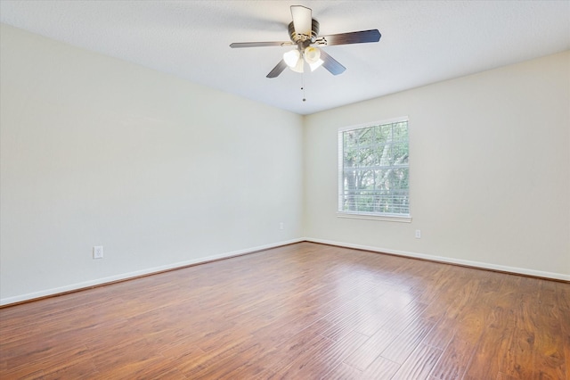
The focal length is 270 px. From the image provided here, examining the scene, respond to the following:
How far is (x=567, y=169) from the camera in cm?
304

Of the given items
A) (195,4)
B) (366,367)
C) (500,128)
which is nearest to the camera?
(366,367)

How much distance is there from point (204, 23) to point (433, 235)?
395cm

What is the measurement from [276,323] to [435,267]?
2.60 meters

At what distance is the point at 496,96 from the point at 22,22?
17.1 ft

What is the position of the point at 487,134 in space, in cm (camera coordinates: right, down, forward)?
(264, -73, 355)

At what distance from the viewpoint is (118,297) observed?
270cm

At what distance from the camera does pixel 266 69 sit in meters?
3.44

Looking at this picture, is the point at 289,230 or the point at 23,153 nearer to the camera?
the point at 23,153

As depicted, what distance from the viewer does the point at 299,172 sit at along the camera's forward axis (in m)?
5.60

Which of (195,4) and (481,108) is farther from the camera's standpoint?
(481,108)

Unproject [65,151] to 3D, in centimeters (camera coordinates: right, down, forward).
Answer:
(-228, -40, 284)

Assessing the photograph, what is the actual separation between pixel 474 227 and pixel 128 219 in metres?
4.43

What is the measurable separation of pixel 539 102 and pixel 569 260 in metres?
1.84

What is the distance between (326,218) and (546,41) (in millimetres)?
3766

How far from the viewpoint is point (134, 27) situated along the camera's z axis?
8.46 ft

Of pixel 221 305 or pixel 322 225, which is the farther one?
pixel 322 225

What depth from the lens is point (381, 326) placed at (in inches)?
81.7

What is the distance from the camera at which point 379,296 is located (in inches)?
106

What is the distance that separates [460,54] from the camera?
3102 millimetres

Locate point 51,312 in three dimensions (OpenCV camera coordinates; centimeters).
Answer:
(-203, 106, 237)

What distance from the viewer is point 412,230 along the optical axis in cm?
420

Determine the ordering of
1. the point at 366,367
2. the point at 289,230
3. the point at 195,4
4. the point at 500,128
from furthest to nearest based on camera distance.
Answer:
the point at 289,230 → the point at 500,128 → the point at 195,4 → the point at 366,367
